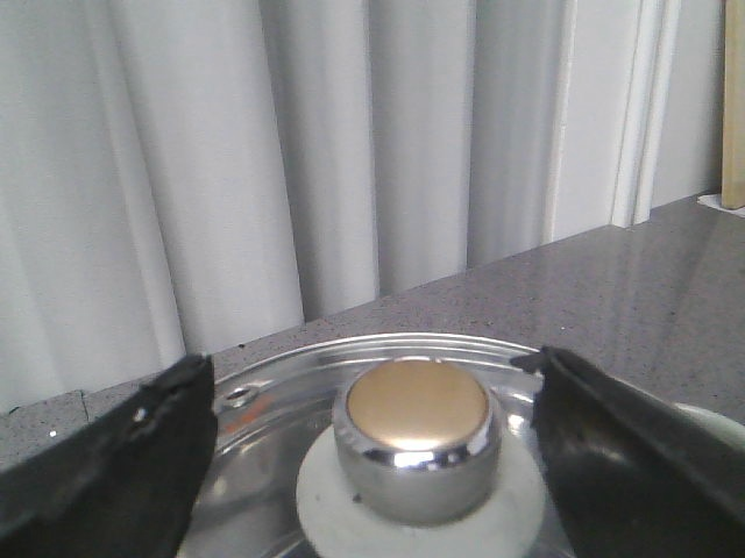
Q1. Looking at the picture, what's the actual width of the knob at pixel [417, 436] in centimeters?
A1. About 4.4 centimetres.

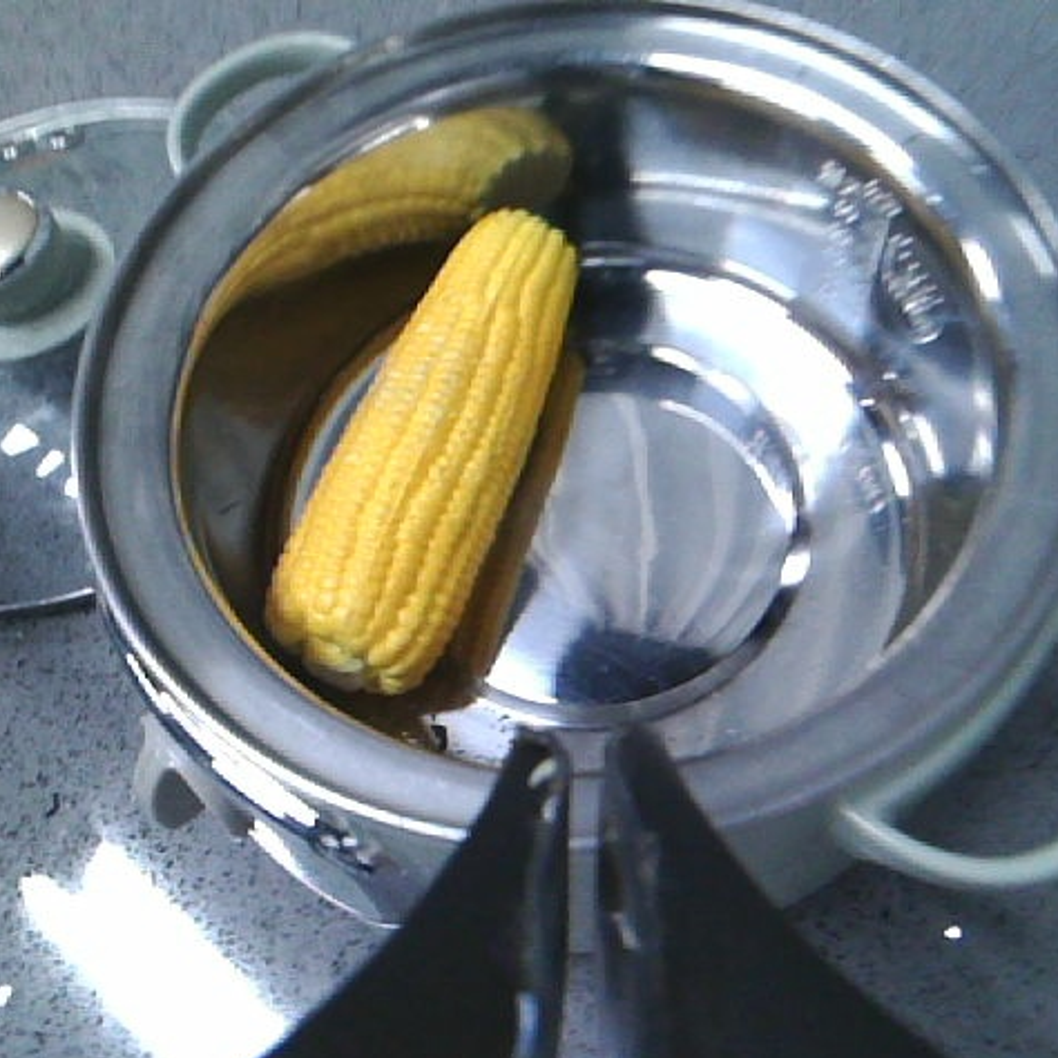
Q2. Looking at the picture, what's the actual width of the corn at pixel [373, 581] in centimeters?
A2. About 4.7 centimetres.

